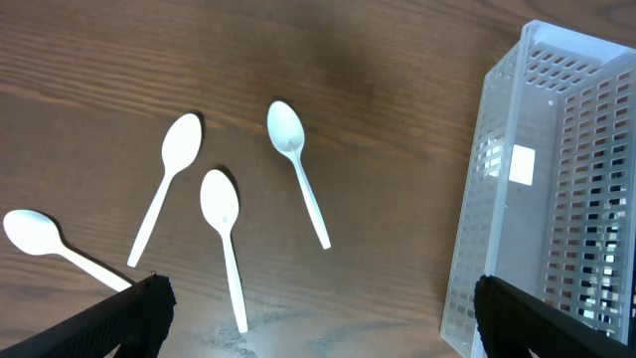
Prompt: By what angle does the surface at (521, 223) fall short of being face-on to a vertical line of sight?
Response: 1 deg.

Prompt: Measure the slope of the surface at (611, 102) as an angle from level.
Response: 87 deg.

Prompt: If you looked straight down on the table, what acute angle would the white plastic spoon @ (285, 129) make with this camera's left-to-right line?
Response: 64 deg.

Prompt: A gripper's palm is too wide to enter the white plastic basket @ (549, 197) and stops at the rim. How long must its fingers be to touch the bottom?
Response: 3.4 inches.

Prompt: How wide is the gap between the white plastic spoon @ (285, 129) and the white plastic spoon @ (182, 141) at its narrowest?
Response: 2.8 inches.

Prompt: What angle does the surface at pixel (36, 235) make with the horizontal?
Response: 1 deg.

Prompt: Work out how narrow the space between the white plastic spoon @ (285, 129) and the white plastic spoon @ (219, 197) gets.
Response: 2.3 inches.

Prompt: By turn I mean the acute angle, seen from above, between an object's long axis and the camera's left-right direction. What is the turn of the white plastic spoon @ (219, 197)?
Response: 84 deg.

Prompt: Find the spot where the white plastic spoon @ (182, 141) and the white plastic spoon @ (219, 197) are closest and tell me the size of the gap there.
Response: 0.8 inches.

